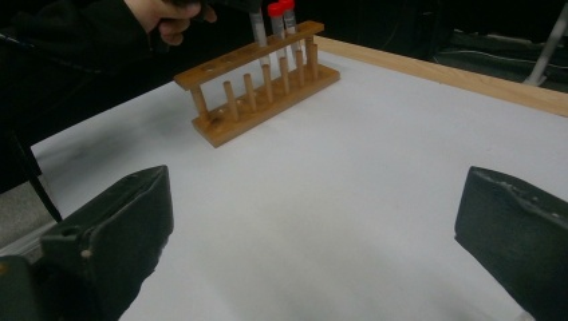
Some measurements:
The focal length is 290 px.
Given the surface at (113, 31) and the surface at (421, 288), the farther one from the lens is the surface at (113, 31).
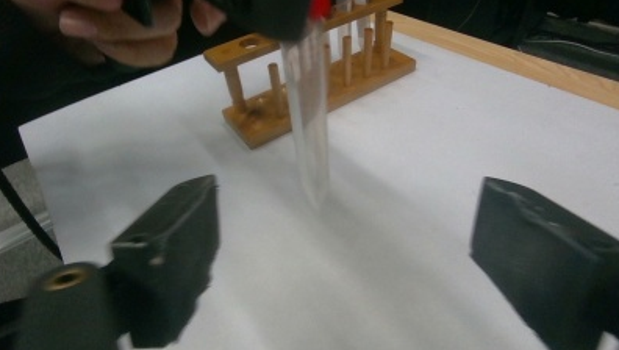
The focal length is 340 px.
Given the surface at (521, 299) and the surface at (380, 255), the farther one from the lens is the surface at (380, 255).
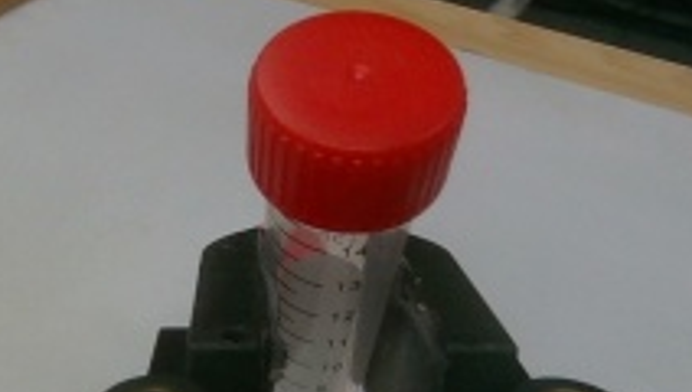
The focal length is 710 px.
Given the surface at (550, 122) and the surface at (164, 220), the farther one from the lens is the surface at (550, 122).
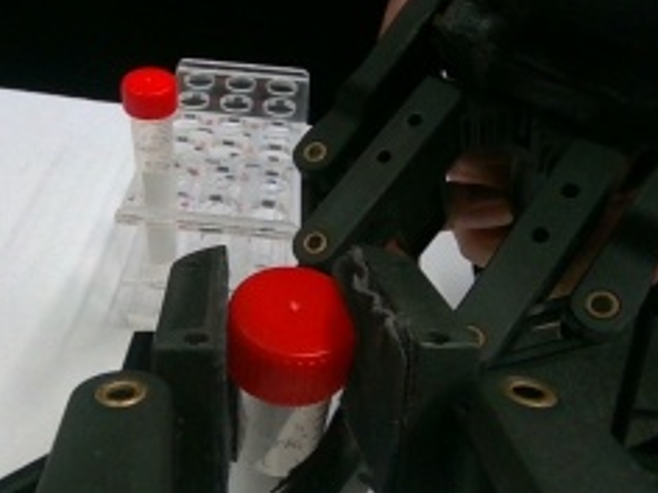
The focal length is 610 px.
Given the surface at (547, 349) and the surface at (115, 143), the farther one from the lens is the surface at (115, 143).
